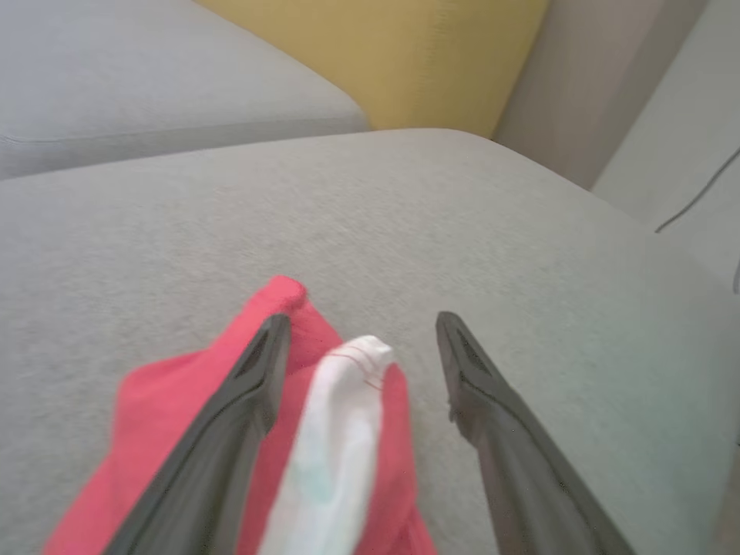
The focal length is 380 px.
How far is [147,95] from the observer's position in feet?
1.581

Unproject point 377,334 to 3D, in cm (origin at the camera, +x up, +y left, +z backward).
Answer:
(-3.3, -0.4, -21.8)

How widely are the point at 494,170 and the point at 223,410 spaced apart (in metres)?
0.472

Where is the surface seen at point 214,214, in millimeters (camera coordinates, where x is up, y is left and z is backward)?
(45, 111, -269)

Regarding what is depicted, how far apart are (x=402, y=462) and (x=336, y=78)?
0.801m

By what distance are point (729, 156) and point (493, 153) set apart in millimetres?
627

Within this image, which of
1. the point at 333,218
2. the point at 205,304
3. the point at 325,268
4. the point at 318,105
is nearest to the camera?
the point at 205,304

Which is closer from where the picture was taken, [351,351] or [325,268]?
[351,351]

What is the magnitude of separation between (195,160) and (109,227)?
0.121m

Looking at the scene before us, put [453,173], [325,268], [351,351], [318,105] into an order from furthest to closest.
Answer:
[318,105] → [453,173] → [325,268] → [351,351]

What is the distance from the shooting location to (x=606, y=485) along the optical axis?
19.7 centimetres

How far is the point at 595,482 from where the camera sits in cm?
19.6

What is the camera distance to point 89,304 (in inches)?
7.45

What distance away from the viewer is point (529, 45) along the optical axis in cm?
75.9

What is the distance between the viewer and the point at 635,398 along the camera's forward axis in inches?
9.81

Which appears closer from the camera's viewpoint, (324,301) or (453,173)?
(324,301)

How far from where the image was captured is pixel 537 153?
33.24 inches

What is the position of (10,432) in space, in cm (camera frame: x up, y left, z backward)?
(-6.1, 14.3, -13.8)

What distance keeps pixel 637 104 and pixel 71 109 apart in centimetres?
102.4

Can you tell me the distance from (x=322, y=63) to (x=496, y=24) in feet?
1.139

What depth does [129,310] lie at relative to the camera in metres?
0.192

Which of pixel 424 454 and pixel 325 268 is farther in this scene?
pixel 325 268

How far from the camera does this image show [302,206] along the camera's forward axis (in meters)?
0.301
